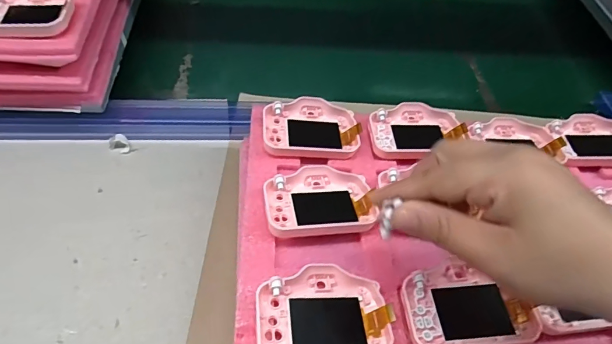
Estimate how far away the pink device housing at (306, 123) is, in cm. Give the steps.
Edge pixels: (262, 124), (361, 128)
Real span ≈ 8.7 cm
Apparent span = sqrt((361 - 262)^2 + (128 - 124)^2) = 99 px
Focal length ≈ 410 px
Distance from the camera = focal length * real span / apparent span = 410 * 8.7 / 99 = 36.0 cm
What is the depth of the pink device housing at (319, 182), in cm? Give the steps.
Edge pixels: (266, 219), (378, 210)
Real span ≈ 8.7 cm
Apparent span = sqrt((378 - 266)^2 + (219 - 210)^2) = 112 px
Distance from the camera = focal length * real span / apparent span = 410 * 8.7 / 112 = 31.8 cm
